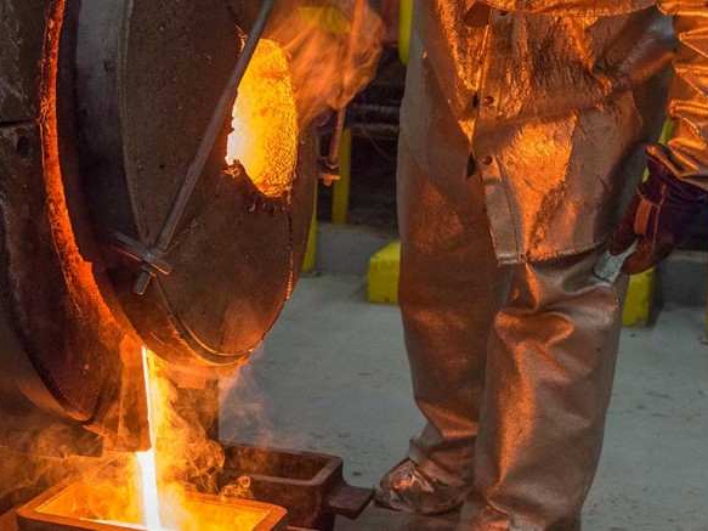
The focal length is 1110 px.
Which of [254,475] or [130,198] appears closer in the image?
[130,198]

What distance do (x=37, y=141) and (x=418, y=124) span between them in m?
0.86

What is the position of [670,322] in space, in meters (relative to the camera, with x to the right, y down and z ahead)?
(1.12, 0.20, 3.95)

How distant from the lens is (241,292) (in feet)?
5.32

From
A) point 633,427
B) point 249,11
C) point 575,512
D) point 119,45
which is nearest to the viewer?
point 119,45

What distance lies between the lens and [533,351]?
1.81 m

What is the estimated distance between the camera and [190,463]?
208 cm

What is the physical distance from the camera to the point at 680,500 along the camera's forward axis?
8.16 ft

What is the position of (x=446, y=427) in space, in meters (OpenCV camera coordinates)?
(0.18, 0.32, 2.22)

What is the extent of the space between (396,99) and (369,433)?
217cm

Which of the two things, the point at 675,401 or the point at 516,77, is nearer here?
the point at 516,77

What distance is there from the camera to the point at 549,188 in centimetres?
178

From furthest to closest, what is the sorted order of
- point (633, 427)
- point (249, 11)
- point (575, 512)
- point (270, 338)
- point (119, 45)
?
point (270, 338), point (633, 427), point (575, 512), point (249, 11), point (119, 45)

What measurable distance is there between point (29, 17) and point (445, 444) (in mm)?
1261

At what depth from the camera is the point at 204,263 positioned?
1519mm

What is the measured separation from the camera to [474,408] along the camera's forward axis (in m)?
2.21

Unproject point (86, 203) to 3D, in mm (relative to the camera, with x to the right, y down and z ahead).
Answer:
(-333, -77, 1379)

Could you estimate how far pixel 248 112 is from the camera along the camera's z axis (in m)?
1.76

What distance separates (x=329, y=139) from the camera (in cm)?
203

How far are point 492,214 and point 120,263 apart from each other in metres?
0.65

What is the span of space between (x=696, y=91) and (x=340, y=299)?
2653 millimetres

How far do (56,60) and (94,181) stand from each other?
0.15 m

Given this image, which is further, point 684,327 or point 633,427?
point 684,327
